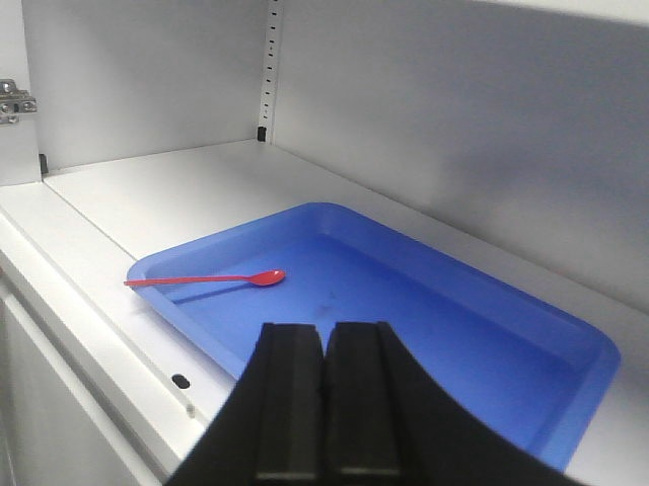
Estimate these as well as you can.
checking depth order, pixel column 397, row 452 or the red spoon at column 219, row 278 nearer the camera?
[A] the red spoon at column 219, row 278 [B] pixel column 397, row 452
Answer:
B
depth of pixel column 347, row 45 relative to the door hinge at column 13, row 101, how much more
[A] 26.3 cm [B] 17.0 cm [C] 62.9 cm [D] 40.7 cm
Answer:
B
What's the camera's distance to pixel column 349, row 448?
[A] 54.1 cm [B] 28.3 cm [C] 14.8 cm [D] 7.7 cm
Answer:
D
What's the distance from my viewpoint to pixel column 58, row 316?
[A] 80.2 cm [B] 56.4 cm [C] 39.6 cm
Answer:
C
Need the closer of pixel column 185, row 408 and pixel column 337, row 242 to the camera.
[A] pixel column 337, row 242 [B] pixel column 185, row 408
Answer:
B
